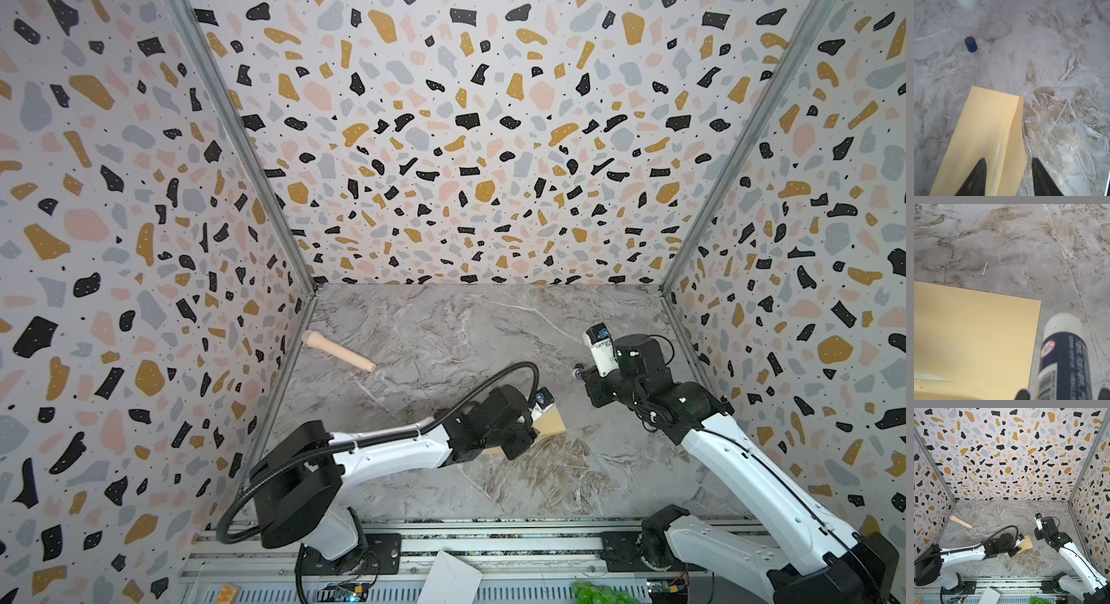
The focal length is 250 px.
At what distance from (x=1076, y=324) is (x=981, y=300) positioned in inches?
7.52

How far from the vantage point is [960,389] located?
30.2 cm

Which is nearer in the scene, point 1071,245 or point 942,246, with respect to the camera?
point 1071,245

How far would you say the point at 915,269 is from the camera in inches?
13.27

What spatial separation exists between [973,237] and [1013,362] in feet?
0.512

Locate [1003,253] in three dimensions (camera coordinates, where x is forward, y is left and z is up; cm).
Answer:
(32.7, 0.9, 5.9)

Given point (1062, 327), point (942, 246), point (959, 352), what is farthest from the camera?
point (942, 246)

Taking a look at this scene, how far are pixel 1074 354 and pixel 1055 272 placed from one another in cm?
20.8

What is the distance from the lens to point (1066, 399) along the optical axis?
0.090 m

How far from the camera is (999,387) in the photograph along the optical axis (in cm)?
29.7

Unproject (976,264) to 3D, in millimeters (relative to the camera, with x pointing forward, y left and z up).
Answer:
(329, 42, 46)

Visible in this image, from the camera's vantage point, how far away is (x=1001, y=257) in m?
0.327

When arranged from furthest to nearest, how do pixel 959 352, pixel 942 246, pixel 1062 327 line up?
pixel 942 246
pixel 959 352
pixel 1062 327

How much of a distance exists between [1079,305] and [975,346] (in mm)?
128

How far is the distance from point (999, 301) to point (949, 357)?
77mm

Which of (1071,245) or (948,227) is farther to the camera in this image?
(948,227)

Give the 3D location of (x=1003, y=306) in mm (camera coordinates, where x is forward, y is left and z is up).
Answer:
(314, 8, -3)

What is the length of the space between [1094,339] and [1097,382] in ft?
0.143

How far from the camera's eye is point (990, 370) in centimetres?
30.2

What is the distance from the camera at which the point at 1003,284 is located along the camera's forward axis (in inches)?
12.60

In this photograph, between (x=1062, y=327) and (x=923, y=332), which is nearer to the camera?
(x=1062, y=327)

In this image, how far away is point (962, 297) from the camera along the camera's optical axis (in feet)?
1.058

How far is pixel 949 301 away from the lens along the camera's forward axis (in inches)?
12.74
